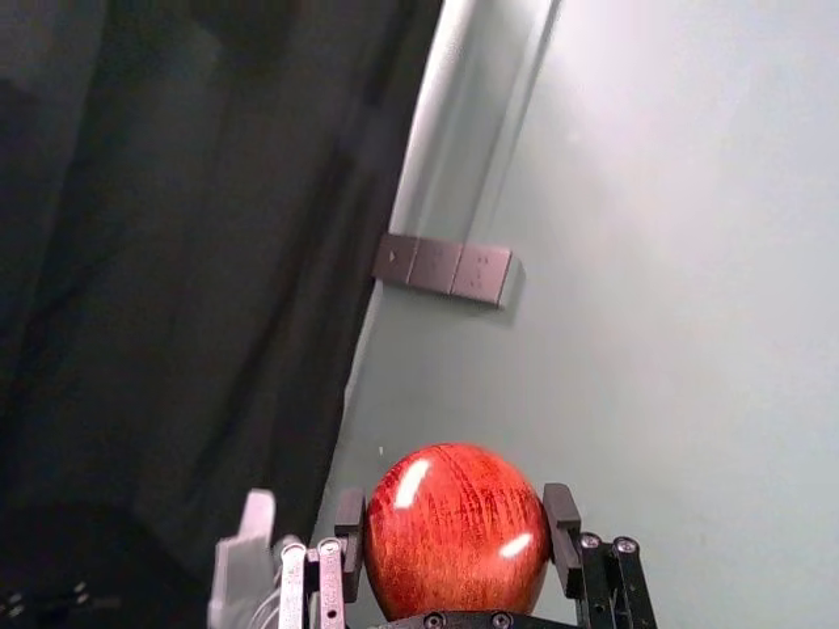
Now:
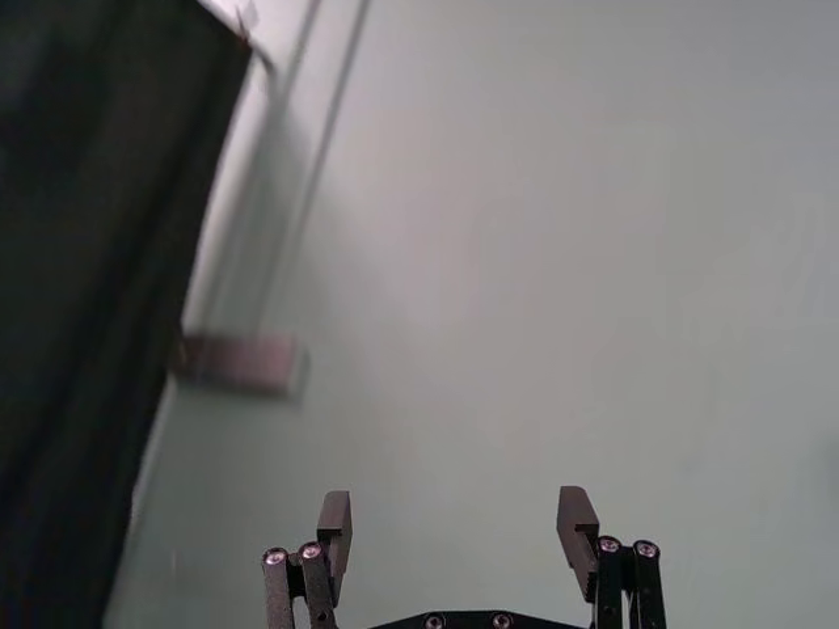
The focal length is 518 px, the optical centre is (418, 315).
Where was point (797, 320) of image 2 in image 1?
out of view
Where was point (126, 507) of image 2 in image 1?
[340, 396]
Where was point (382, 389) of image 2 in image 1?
[605, 315]
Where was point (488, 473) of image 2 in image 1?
[729, 424]
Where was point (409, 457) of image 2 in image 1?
[633, 392]
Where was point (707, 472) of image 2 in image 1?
out of view
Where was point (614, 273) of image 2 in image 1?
out of view
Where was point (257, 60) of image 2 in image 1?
out of view
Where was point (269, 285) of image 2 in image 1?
[480, 189]
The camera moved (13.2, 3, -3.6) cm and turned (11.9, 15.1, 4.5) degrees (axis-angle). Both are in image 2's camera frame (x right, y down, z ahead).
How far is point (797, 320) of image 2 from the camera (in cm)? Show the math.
Match in image 1: out of view, so can't triangulate
Estimated depth ≈ 65.9 cm
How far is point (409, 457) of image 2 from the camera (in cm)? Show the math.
Match in image 1: (633, 392)
Lens distortion: small
Corrected for the turn = (633, 392) rotated by (-11.9, -15.1, -4.5) degrees = (501, 486)
Parallax in x = 501 − 409 = 92 px
Pixels from centre = 501 − 418 = 83 px
Depth = (focal length × move right − pixels from centre × move ahead) ÷ parallax = (518 × 13.2 − 83 × (-3.6)) ÷ 92 = (6837.6 − (-298.8)) ÷ 92 = 7136.4 ÷ 92 = 77.6 cm
